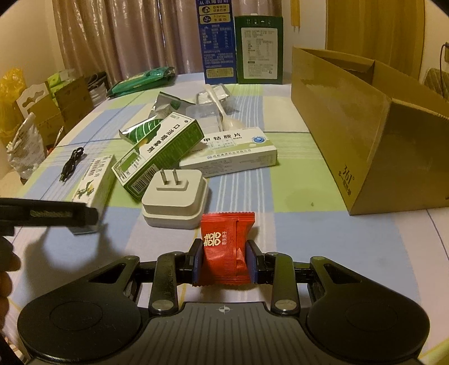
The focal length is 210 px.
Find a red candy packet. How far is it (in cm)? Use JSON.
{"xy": [226, 247], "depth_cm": 13.1}
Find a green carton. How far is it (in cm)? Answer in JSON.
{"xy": [258, 50], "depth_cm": 44.9}
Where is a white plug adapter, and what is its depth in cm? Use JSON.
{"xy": [175, 202], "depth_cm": 19.1}
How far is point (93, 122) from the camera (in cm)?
45.1
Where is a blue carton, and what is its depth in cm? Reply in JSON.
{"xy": [216, 42], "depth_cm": 44.5}
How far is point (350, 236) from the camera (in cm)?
17.8
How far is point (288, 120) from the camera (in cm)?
35.3
